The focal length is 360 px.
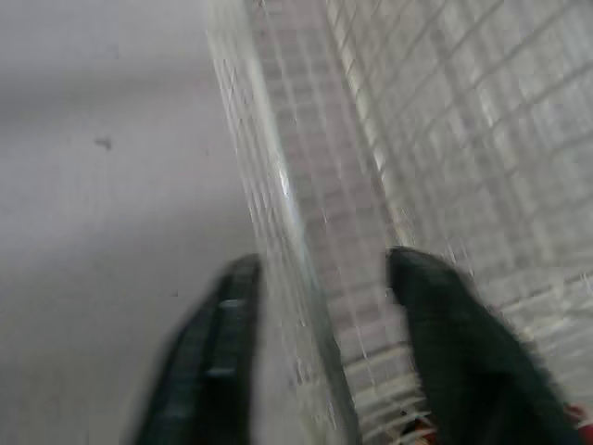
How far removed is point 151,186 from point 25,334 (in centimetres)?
7.8

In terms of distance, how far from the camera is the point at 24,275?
0.495ft

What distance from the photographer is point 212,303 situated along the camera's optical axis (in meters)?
0.075

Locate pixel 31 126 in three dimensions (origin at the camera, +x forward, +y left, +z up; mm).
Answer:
(163, 118, 45)

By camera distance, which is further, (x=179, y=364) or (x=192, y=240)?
(x=192, y=240)

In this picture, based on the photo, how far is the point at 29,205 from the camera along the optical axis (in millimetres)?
156

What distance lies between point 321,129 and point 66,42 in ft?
0.430

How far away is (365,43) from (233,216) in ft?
0.423

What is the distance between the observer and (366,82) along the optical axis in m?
0.206

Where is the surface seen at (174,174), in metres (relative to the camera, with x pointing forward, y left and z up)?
(0.171, 0.057, 0.024)

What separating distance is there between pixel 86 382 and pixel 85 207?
0.074 metres

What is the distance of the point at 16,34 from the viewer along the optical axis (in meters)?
0.169

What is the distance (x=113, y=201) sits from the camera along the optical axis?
163 millimetres

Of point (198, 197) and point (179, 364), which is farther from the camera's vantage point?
point (198, 197)

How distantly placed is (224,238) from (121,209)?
4.8 cm

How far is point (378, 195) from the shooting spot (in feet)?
0.635

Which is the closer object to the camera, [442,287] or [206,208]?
[442,287]

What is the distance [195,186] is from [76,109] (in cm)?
6.5

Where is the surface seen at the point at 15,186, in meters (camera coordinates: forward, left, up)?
(0.157, 0.121, 0.017)

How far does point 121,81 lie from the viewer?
0.174m

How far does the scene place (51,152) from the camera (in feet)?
0.532
